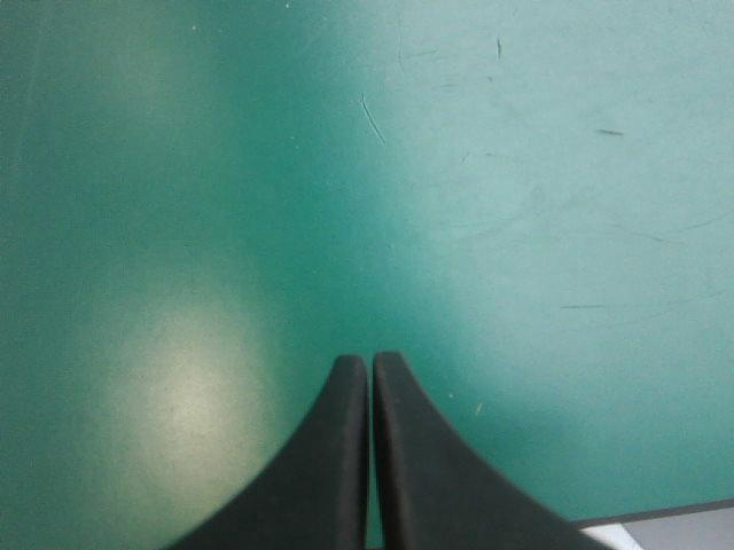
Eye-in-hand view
Input: What's the z-distance of the bare teal-green cover near column 458, row 172 from the camera, in centimeters?
Output: 20.9 cm
Input: How far apart, point to point, are point column 358, row 296 and the bare teal-green cover near column 458, row 172, in centimeters?
Output: 5.9 cm
Input: So how far away from us is point column 358, row 296 in this picture, in centimeters?
Output: 20.7 cm
Input: Which has the larger distance to the camera, point column 336, row 60 or point column 381, row 438?
Output: Point column 336, row 60
Input: Of point column 107, row 109 and point column 638, row 531, which is a longer way from the camera?
Output: Point column 107, row 109
Input: Which one is more in the foreground, point column 157, row 198 or point column 661, row 526?
Output: Point column 661, row 526
Input: Measure the straight-line distance from point column 336, row 60 to point column 107, row 109. Use centimeters.
Output: 9.4 cm
